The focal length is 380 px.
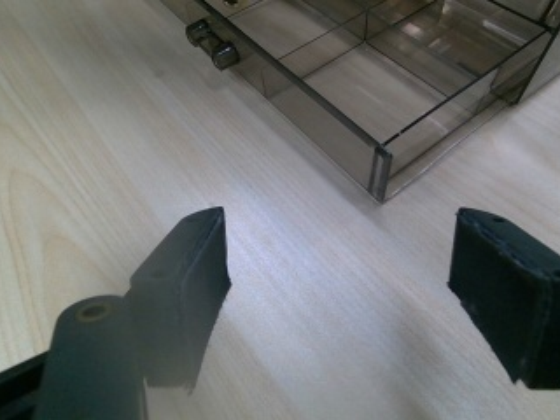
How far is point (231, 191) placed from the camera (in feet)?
0.521

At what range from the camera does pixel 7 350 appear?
0.131 metres

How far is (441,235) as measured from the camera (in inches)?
5.52

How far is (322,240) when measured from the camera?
143mm

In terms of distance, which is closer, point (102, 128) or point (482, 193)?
point (482, 193)

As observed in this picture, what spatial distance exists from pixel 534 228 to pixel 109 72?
21.4 cm

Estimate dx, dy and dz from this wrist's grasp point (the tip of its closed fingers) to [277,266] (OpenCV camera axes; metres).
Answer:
(-0.017, 0.014, 0.028)

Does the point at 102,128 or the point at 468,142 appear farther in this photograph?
the point at 102,128

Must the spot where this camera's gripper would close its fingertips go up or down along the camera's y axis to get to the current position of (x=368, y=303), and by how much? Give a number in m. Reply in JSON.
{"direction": "down", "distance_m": 0.026}

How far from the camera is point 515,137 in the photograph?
162 millimetres

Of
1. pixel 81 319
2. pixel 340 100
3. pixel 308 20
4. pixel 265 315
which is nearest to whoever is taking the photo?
pixel 81 319

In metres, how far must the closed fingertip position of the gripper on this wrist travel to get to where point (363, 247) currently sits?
0.033

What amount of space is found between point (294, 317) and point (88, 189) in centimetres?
10.3

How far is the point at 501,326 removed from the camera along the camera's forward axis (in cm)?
7.5

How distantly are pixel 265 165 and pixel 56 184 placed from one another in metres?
0.089

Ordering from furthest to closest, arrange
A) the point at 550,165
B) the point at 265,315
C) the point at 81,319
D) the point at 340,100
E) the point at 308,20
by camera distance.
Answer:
1. the point at 308,20
2. the point at 340,100
3. the point at 550,165
4. the point at 265,315
5. the point at 81,319

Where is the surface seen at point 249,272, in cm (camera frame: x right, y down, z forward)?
(-1.1, 2.3, 13.9)

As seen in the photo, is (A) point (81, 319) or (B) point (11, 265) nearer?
(A) point (81, 319)

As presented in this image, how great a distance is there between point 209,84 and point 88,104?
0.060 m

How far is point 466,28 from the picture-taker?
19.0 cm

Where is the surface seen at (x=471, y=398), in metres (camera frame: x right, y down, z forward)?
(0.058, 0.057, 0.111)

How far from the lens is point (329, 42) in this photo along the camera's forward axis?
0.205m

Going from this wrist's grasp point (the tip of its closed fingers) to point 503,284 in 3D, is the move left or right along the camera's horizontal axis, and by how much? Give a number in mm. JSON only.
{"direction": "right", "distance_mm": 28}

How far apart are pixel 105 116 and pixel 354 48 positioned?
0.431ft

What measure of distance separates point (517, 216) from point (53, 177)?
19.3cm

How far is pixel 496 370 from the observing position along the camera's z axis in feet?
0.375

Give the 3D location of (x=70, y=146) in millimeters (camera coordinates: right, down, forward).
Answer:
(-95, -29, 179)
